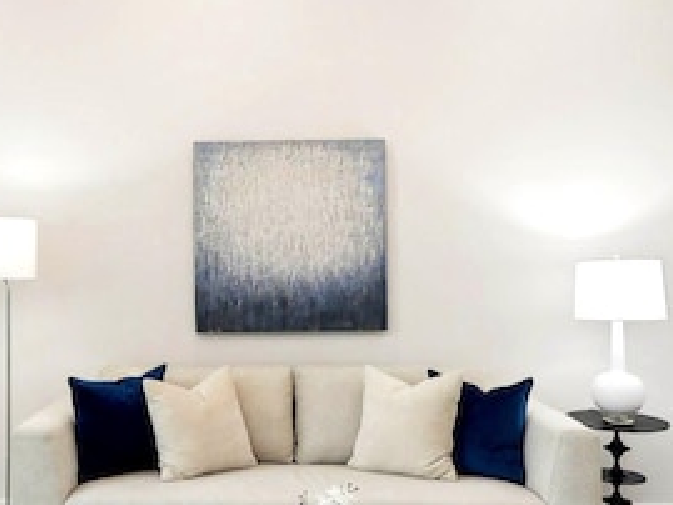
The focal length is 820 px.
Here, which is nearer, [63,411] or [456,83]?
[63,411]

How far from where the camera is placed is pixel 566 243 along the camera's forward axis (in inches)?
157

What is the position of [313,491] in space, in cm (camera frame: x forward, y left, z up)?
(300, 9, -89)

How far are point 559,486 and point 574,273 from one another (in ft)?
4.06

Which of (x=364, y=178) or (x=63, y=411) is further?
(x=364, y=178)

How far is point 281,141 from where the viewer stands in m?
3.83

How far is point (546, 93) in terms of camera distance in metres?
4.01

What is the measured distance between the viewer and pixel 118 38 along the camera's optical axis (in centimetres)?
381

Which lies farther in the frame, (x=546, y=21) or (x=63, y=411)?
(x=546, y=21)

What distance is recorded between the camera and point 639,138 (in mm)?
4043

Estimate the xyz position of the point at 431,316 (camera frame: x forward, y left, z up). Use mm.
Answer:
(3918, -434, -305)

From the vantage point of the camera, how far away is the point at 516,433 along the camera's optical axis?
327cm

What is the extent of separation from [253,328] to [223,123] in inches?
38.5

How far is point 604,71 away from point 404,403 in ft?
6.23

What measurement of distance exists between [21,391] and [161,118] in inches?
57.3

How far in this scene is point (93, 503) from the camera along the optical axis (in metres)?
2.89

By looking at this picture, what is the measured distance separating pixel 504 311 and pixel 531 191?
580 millimetres

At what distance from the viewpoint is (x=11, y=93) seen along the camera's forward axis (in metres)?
3.75

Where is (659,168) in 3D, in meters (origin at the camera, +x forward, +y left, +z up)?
(4.05, -1.49, 0.39)

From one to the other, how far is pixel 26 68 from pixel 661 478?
357 centimetres

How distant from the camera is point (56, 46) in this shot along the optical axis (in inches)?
149
